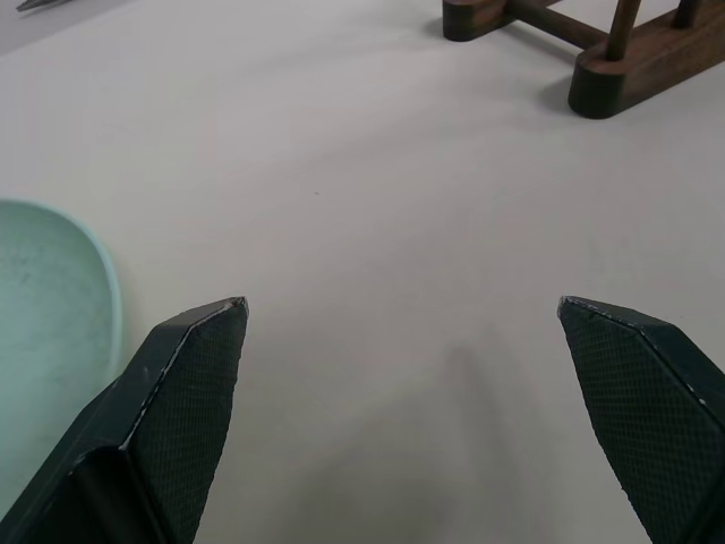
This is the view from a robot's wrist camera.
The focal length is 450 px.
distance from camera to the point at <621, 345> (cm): 8
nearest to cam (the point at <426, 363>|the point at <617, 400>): point at <617, 400>
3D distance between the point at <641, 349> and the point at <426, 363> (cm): 7
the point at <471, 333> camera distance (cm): 14
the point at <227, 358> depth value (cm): 9
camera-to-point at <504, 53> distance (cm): 23
